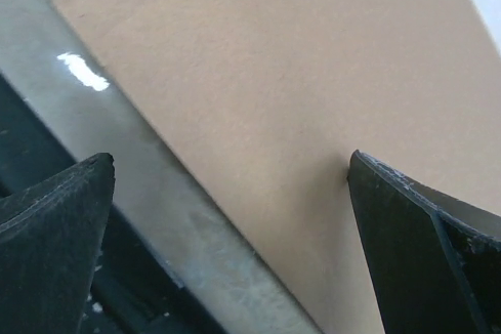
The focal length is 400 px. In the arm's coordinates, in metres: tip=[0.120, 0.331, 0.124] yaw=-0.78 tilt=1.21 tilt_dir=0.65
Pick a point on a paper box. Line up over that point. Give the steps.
Paper box: at (272, 58)
Spot straight below the gripper: (229, 162)
Error right in the picture ≈ 0.009 m
Error up in the picture ≈ 0.035 m
Picture right, in the arm's axes = (cos(yaw), sin(yaw)) = (cos(-0.78), sin(-0.78)) = (0.711, -0.703)
Picture up, in the arm's axes = (-sin(yaw), cos(yaw)) = (0.703, 0.711)
Move = error right × picture right + error up × picture up = 0.009 × (0.711, -0.703) + 0.035 × (0.703, 0.711) = (0.031, 0.019) m
Goal = tip + move = (0.120, 0.331) + (0.031, 0.019) = (0.151, 0.350) m
Distance to move = √(0.031² + 0.019²) = 0.036 m
Already lined up (within 0.02 m)? 0.036 ≥ 0.02, so no
